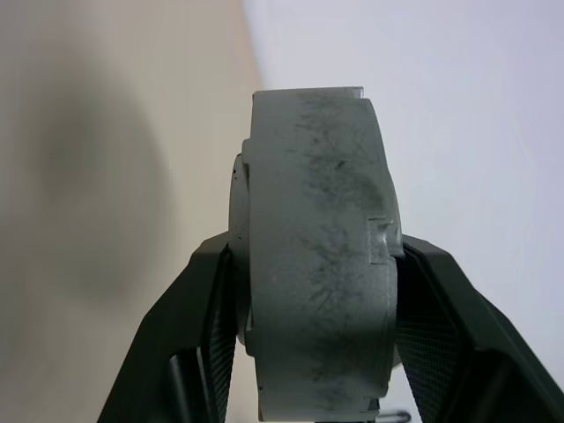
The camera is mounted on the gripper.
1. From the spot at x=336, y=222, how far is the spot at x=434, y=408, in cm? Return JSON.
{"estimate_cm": 4}
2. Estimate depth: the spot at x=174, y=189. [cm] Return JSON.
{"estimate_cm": 22}
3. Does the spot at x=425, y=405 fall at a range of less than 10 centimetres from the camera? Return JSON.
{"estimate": true}
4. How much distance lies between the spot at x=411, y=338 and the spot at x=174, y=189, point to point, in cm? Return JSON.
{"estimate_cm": 17}
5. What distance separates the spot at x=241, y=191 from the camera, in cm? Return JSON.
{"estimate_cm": 8}
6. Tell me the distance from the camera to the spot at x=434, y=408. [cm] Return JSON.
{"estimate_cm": 7}
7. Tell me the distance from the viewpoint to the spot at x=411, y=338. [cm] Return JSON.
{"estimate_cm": 8}
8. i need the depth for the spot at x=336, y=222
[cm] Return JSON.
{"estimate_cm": 7}
